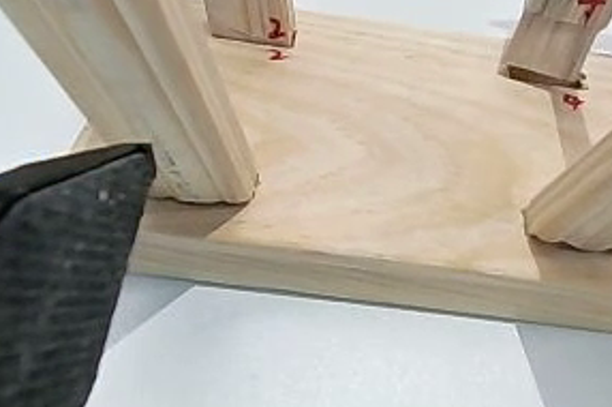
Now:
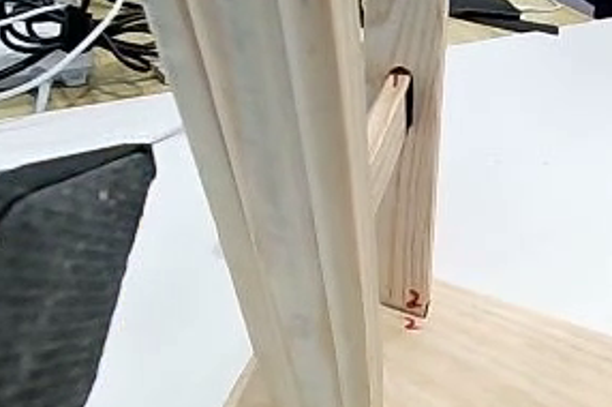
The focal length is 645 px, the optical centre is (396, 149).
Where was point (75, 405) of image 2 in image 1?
on the gripper
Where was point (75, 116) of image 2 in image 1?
out of view
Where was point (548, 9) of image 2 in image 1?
out of view
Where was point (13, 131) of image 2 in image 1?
out of view
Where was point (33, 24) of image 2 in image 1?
out of view
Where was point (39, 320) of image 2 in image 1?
on the gripper
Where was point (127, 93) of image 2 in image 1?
out of view
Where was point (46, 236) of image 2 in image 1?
on the gripper
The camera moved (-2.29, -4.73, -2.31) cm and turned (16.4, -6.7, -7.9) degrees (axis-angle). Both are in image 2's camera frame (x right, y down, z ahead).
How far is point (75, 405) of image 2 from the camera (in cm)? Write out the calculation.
In image 1: it moves with the camera, so can't triangulate
Estimated depth ≈ 7.9 cm
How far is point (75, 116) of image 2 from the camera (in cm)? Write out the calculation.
In image 1: out of view, so can't triangulate
Estimated depth ≈ 46.6 cm
